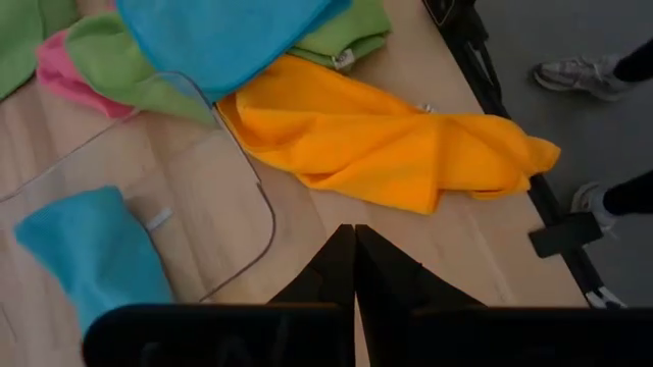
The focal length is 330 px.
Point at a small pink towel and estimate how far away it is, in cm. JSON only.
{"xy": [57, 75], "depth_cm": 35.3}
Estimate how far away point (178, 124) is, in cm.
36.4
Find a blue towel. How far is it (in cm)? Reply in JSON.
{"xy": [214, 40], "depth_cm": 32.5}
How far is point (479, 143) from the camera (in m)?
0.284
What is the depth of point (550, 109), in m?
1.131
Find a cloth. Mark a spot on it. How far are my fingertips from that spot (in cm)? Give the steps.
Where the fingertips would meet: pixel (359, 244), depth ≈ 11.0 cm
Cloth: pixel (370, 149), depth ≈ 30.6 cm
Ahead = object depth − fingertip depth = 30.6 − 11.0 = 19.6 cm
Right of the fingertips ≈ 2.9 cm
Down from the fingertips ≈ -5.3 cm
Distance = √(ahead² + right² + down²) = √(19.6² + 2.9² + (-5.3)²) = 20.5 cm
